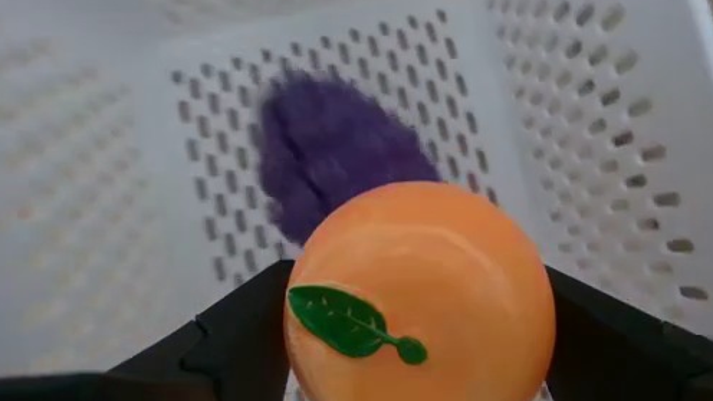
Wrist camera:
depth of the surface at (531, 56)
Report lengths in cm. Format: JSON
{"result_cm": 14.4}
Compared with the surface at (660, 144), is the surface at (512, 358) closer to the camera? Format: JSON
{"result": true}
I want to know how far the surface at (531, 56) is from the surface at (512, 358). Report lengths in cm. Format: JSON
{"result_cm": 10.4}
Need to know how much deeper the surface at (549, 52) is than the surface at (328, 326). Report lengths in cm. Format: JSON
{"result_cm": 5.8}
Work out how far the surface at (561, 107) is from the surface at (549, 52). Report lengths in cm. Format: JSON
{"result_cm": 1.7}
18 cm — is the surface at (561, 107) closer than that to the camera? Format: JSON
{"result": true}
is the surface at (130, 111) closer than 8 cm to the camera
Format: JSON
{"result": false}
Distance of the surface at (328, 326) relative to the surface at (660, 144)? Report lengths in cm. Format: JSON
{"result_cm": 8.4}
